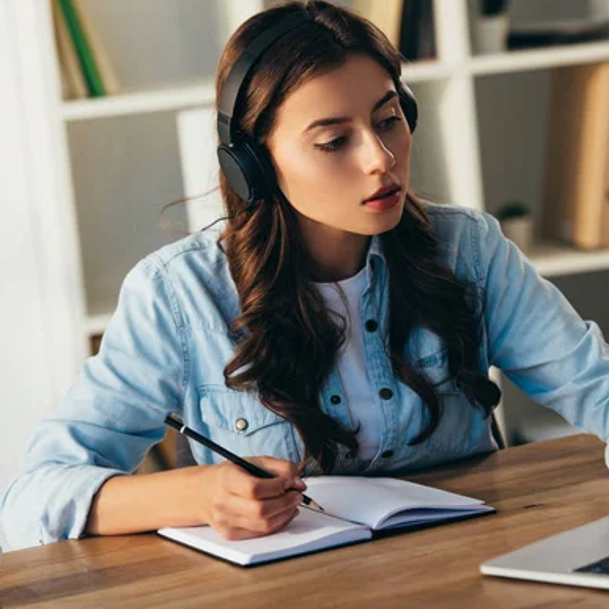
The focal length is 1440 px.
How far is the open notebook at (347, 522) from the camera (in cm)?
152.1
